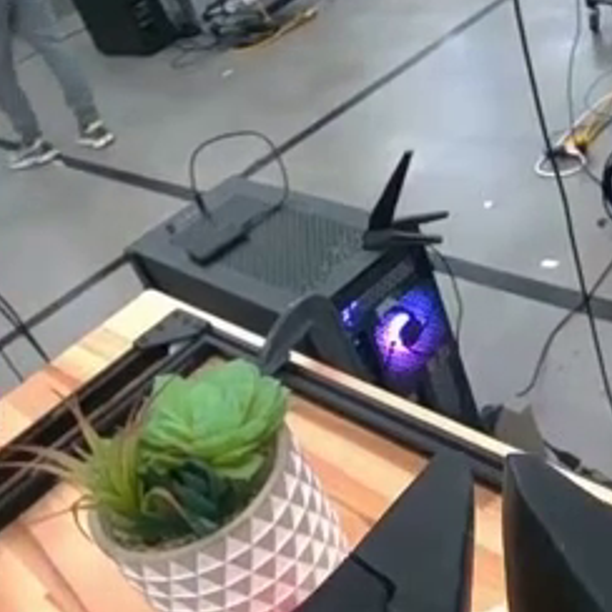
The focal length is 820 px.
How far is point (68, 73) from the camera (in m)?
3.877
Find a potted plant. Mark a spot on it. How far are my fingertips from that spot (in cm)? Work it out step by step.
Where the fingertips would meet: at (495, 487), depth ≈ 10.9 cm
Potted plant: at (214, 525), depth ≈ 45.8 cm
Ahead = object depth − fingertip depth = 45.8 − 10.9 = 34.9 cm
Right of the fingertips ≈ -12.3 cm
Down from the fingertips ≈ 8.1 cm
Straight-line distance = √(ahead² + right² + down²) = √(34.9² + (-12.3)² + 8.1²) = 37.9 cm
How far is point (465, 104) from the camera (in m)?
3.243
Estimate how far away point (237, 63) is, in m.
4.468
